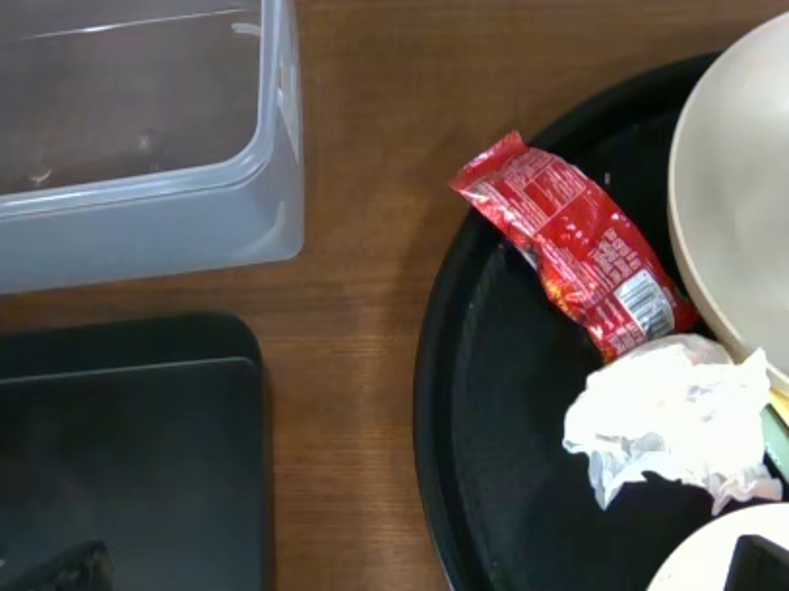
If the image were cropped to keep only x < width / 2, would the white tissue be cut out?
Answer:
yes
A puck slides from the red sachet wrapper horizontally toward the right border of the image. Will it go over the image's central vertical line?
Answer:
no
